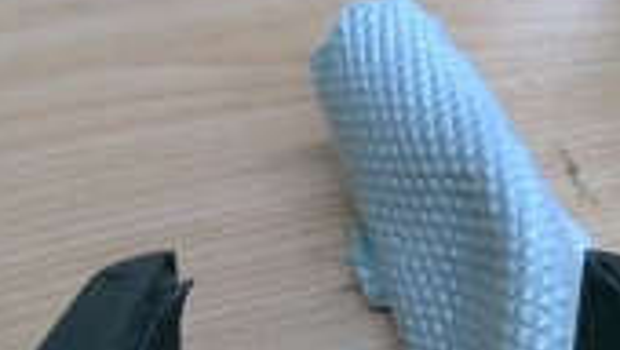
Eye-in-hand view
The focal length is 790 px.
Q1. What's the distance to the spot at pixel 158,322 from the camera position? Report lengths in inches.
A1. 3.5 inches

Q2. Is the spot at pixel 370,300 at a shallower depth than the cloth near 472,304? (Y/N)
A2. N

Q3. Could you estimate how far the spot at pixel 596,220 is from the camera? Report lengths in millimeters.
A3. 177 millimeters

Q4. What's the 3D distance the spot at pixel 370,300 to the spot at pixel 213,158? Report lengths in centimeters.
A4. 5.3 centimeters

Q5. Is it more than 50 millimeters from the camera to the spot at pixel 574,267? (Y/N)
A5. Y

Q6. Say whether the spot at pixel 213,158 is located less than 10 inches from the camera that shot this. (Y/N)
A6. Y

